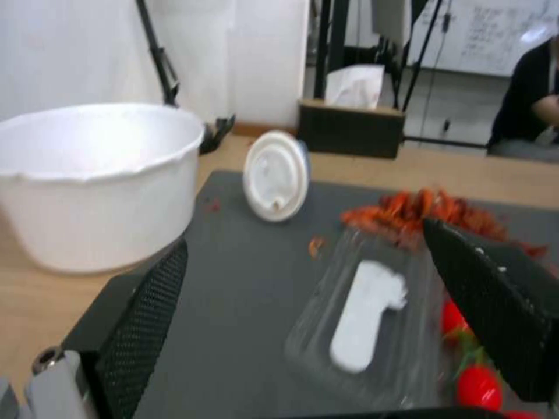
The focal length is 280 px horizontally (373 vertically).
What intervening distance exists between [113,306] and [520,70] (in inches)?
92.98

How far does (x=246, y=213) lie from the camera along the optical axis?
0.43 metres

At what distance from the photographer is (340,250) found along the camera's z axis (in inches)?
14.04

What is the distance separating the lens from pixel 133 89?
2.511 ft

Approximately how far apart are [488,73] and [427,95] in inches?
19.08

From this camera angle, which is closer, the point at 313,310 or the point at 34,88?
the point at 313,310

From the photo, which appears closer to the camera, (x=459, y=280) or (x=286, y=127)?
(x=459, y=280)

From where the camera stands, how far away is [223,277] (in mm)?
316

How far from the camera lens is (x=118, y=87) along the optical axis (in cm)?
76.5

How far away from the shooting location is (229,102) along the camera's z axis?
29.26 inches

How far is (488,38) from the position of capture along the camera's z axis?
234.9cm

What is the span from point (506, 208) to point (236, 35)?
2.044 feet

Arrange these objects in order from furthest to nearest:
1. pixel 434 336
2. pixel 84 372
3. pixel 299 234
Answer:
pixel 299 234 > pixel 434 336 > pixel 84 372

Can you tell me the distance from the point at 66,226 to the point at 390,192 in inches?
19.18

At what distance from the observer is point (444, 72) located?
99.11 inches

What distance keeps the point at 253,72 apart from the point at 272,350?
576 mm

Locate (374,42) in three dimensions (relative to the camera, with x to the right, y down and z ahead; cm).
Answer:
(80.3, -106.9, 236.2)

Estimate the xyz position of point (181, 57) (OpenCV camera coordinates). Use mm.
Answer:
(-250, -301, 734)

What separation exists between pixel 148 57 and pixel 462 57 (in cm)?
262.7

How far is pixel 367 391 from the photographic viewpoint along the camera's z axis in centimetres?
21.7

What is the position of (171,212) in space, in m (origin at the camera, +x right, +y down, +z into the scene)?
(-0.125, 0.000, 0.332)

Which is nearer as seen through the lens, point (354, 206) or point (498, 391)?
point (498, 391)

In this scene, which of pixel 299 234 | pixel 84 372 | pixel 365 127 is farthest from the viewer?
pixel 365 127
